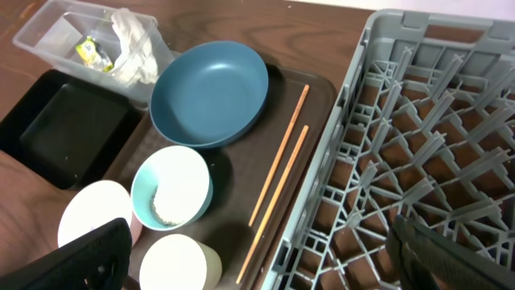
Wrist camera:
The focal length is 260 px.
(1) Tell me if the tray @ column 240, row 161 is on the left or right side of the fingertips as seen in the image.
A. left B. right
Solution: A.
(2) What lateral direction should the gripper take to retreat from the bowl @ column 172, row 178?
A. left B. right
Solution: B.
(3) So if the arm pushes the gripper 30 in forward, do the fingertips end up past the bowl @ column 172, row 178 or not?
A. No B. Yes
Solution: B.
